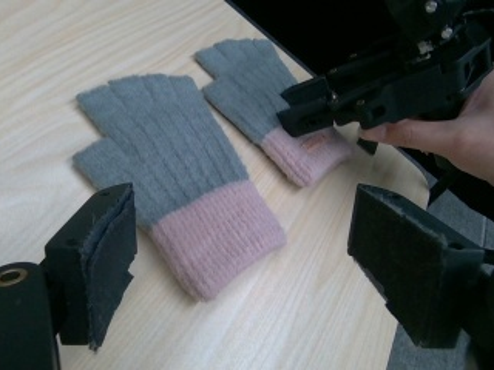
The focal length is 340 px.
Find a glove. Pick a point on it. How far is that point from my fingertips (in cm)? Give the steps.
Where the fingertips would meet: pixel (243, 207), depth ≈ 11.4 cm
Glove: pixel (165, 150), depth ≈ 22.0 cm
Forward = object depth − fingertip depth = 22.0 − 11.4 = 10.6 cm
Right of the fingertips ≈ -4.2 cm
Down from the fingertips ≈ -3.0 cm
Distance = √(forward² + right² + down²) = √(10.6² + (-4.2)² + (-3.0)²) = 11.8 cm
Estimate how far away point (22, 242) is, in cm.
17.2
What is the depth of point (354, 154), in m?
0.314
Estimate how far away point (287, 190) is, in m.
0.261
